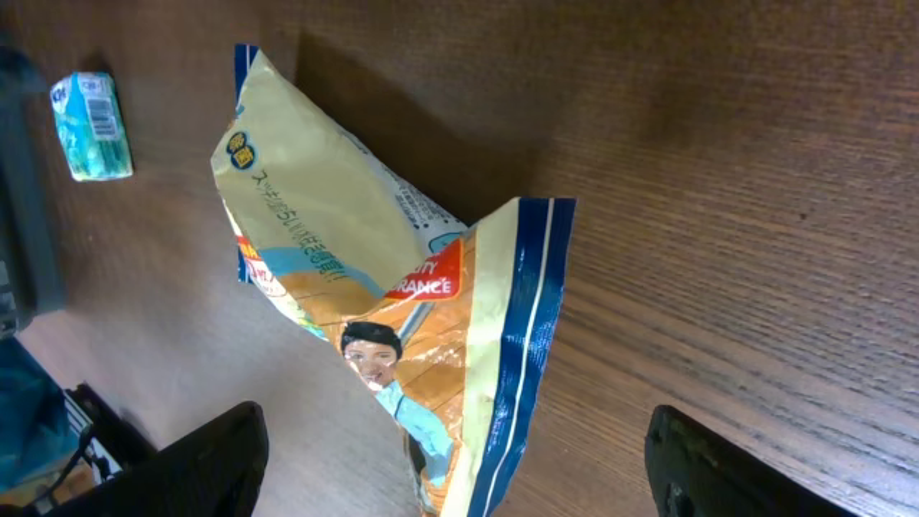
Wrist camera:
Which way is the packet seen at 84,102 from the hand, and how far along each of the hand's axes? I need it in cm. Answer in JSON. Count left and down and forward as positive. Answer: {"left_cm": 27.7, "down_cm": -3.3, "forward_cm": 28.4}
